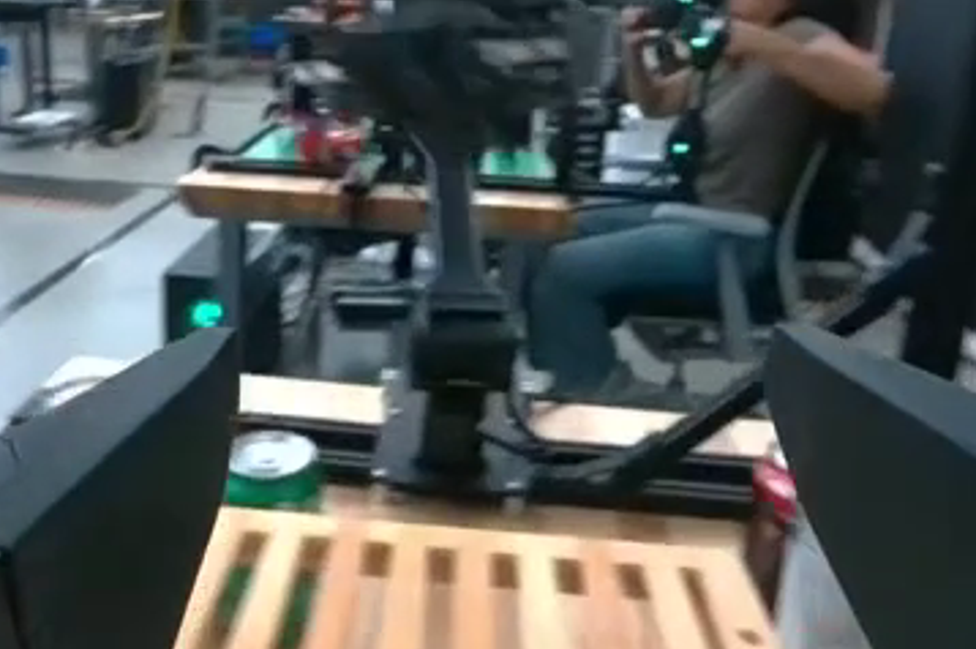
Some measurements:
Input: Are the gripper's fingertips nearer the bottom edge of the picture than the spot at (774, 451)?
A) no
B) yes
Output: A
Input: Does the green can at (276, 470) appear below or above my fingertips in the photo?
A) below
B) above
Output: A
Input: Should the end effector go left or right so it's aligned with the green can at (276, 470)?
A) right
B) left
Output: B
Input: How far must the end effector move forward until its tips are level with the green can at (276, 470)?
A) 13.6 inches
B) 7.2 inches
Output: A
